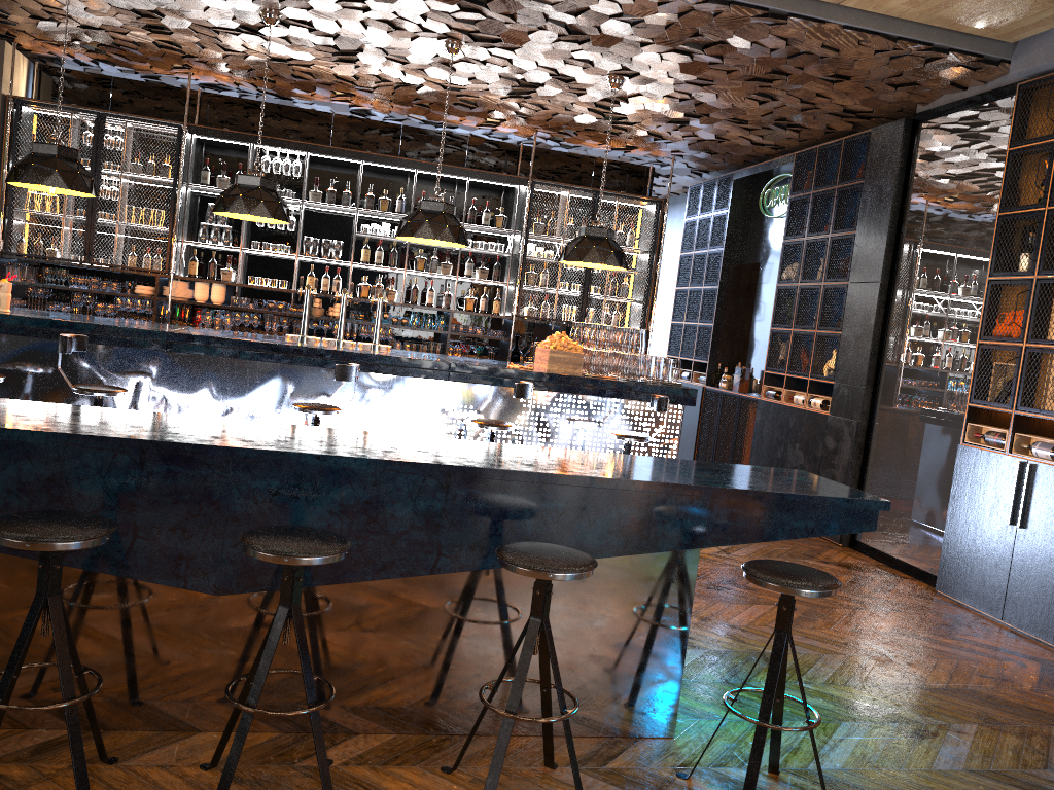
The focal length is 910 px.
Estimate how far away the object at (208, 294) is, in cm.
936.6
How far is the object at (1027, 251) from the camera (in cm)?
607.6
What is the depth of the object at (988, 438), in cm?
610.2
